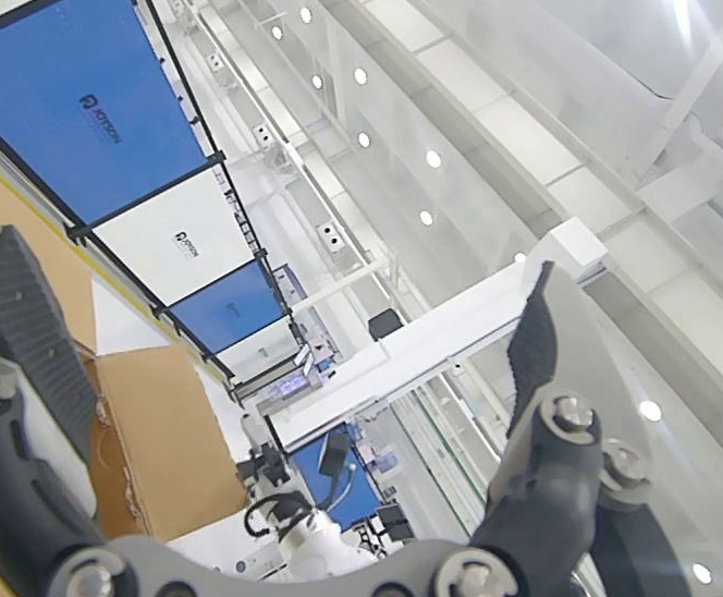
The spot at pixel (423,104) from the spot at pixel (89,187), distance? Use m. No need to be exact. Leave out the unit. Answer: 6.2
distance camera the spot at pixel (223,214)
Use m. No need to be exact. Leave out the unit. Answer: 4.0
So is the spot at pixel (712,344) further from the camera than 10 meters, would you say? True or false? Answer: false
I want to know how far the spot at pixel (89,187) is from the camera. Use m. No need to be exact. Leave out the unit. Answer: 3.1
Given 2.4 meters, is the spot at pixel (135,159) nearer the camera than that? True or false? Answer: false
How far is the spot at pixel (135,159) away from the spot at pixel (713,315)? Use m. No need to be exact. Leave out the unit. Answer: 6.7
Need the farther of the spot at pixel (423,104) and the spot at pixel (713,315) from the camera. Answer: spot at pixel (423,104)
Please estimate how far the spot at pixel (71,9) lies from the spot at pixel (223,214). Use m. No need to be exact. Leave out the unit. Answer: 2.0
